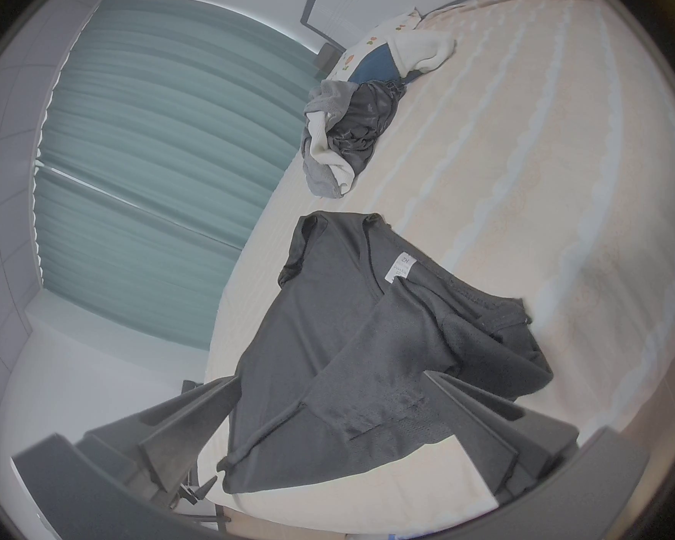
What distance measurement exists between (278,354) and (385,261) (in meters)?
0.244

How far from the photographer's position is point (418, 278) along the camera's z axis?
160 millimetres

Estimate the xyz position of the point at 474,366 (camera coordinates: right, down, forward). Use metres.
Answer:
(0.087, 0.060, 0.103)

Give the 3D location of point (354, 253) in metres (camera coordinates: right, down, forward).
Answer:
(0.021, -0.020, 0.247)

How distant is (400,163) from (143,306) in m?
2.615

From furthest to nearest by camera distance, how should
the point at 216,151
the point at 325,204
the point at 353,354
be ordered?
the point at 216,151 > the point at 325,204 > the point at 353,354

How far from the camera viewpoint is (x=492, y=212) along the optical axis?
0.439ft

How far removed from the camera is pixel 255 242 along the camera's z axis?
1.021 meters

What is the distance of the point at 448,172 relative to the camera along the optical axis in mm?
183

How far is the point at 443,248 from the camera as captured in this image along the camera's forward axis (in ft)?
0.530

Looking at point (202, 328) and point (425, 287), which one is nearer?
point (425, 287)

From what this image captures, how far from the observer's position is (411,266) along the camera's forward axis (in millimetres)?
173

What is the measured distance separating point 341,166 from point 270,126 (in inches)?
54.47

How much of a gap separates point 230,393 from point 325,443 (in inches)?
6.22

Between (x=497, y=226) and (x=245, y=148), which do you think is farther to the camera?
(x=245, y=148)

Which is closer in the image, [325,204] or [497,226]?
[497,226]

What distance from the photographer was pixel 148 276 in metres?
1.455

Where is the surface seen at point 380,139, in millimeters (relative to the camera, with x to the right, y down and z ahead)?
(82, -244, 331)

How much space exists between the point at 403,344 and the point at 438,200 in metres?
0.142

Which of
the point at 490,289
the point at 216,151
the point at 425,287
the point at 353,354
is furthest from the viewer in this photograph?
the point at 216,151

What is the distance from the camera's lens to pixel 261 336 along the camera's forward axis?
39.9 centimetres

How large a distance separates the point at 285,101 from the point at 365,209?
60.95 inches

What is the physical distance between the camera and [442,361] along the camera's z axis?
0.121 m
